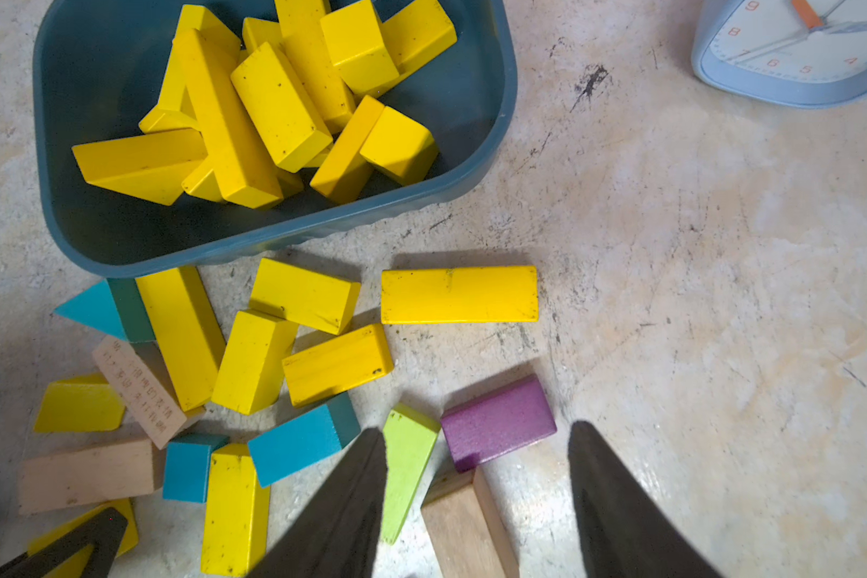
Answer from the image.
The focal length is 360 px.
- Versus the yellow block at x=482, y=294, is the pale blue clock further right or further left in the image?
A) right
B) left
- A
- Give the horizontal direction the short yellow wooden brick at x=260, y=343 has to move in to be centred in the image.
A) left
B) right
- B
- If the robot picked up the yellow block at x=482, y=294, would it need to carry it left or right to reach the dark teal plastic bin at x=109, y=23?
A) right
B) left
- B
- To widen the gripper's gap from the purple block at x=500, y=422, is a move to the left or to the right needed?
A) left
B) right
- A
